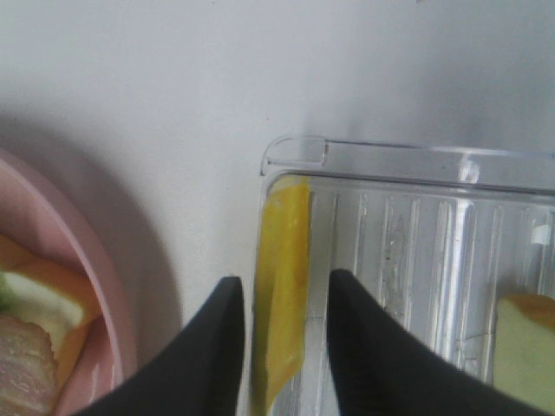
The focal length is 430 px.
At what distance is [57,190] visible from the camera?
17.9 centimetres

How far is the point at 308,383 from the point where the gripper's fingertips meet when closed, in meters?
0.09

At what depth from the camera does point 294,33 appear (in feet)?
0.60

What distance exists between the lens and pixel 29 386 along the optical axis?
166 mm

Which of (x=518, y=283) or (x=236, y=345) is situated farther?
(x=518, y=283)

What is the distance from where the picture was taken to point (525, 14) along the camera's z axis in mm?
176

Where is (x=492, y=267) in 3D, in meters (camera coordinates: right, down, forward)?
(0.090, 0.032, 0.183)

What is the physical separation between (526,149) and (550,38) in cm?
4.5

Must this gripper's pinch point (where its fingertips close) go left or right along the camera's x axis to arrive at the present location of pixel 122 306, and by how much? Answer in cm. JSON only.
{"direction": "left", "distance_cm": 6.2}

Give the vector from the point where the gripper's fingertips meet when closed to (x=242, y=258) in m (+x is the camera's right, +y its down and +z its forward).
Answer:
(-0.016, -0.002, 0.072)

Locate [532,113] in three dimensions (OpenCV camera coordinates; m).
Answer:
(0.104, -0.032, 0.179)

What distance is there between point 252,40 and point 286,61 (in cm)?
1.7

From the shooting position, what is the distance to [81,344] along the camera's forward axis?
7.35 inches

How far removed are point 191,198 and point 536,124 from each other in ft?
0.48

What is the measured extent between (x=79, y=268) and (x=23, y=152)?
6.0 centimetres

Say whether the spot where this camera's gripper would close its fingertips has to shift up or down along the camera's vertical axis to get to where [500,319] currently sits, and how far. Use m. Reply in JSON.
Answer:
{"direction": "down", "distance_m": 0.019}

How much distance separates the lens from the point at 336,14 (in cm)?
18.2

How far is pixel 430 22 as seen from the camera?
7.06 inches

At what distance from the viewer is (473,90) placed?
18.0 centimetres

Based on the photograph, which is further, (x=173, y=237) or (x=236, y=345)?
(x=173, y=237)

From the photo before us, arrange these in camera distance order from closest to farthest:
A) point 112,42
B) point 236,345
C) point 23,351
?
point 236,345, point 23,351, point 112,42

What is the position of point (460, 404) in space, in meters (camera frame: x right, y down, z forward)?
(0.025, 0.030, 0.061)

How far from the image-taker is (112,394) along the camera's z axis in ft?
0.22

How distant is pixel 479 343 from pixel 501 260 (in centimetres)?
3.7

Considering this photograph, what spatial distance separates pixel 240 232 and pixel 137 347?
7.1 cm

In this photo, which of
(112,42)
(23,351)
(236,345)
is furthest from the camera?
(112,42)

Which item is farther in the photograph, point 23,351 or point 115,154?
point 115,154
